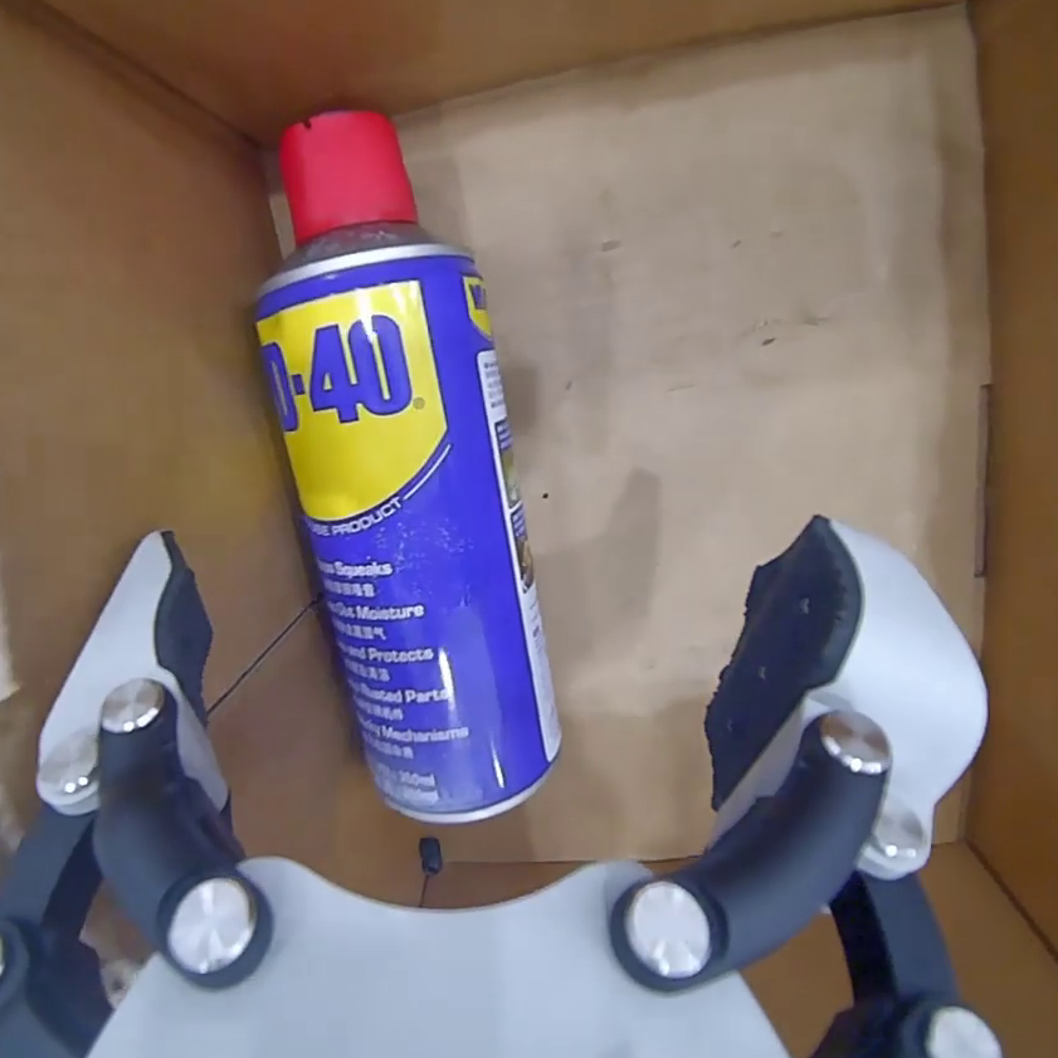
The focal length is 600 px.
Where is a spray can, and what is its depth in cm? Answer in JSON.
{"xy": [373, 316], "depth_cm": 14.6}
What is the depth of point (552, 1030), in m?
0.053
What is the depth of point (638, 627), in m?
0.225
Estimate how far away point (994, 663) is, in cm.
20.3
